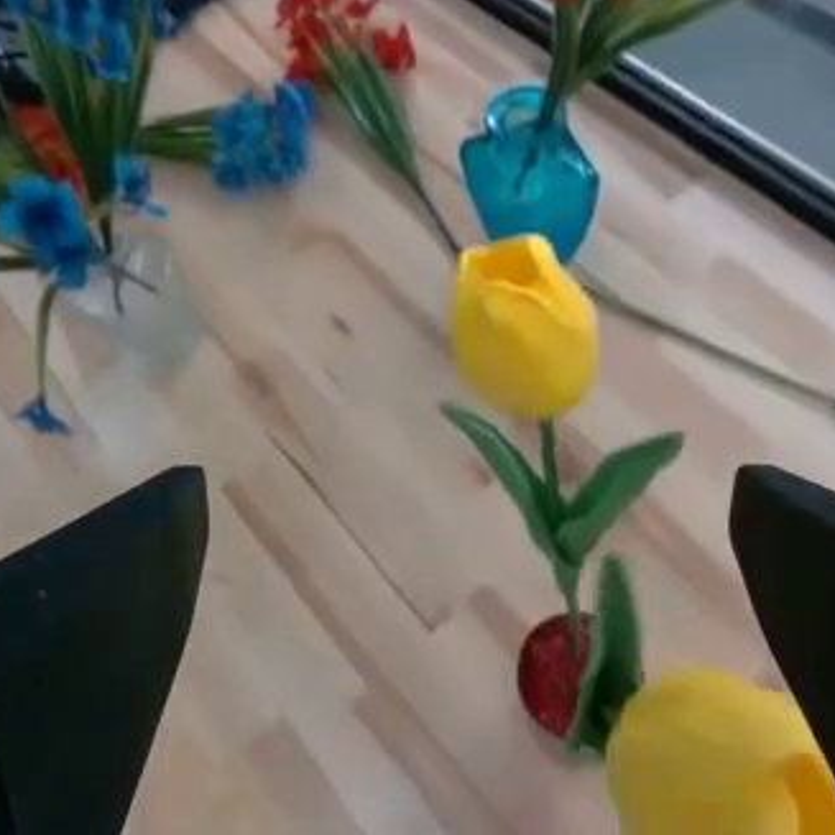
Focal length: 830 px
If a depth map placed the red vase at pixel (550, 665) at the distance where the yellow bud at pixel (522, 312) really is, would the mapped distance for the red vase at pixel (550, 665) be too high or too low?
Too low
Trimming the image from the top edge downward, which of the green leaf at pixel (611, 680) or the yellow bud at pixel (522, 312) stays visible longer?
The green leaf
